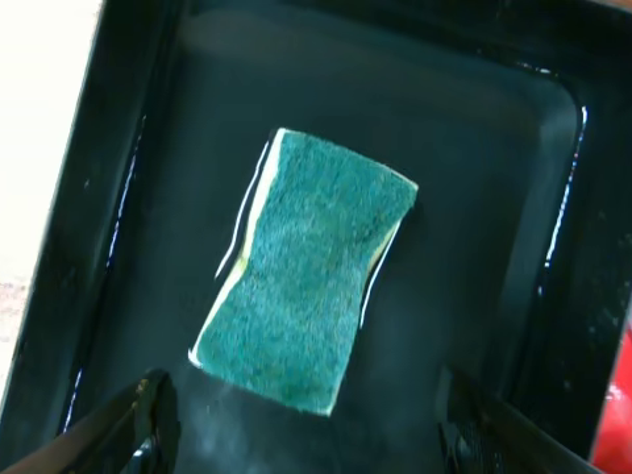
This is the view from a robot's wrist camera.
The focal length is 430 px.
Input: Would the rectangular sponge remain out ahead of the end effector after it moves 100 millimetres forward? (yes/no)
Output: No
